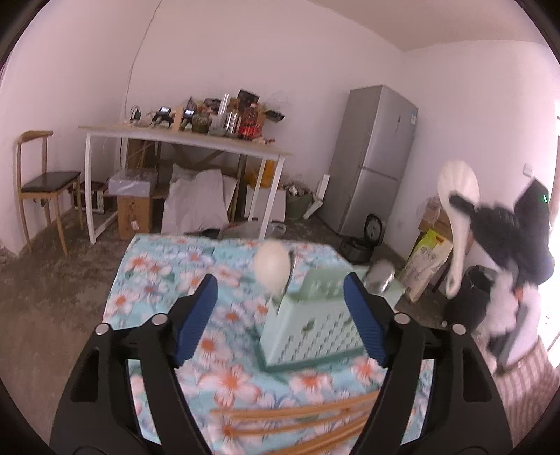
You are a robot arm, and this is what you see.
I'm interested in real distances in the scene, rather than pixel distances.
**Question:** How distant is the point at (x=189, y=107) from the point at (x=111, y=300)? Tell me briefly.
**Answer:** The distance is about 6.1 feet.

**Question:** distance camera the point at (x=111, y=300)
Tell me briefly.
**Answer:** It's roughly 0.9 feet from the lens.

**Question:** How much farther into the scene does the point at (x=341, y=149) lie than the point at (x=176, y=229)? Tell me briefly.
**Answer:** About 2.8 feet further away.

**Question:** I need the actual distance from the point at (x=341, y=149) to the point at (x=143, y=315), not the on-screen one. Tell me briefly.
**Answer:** Close to 8.0 feet.

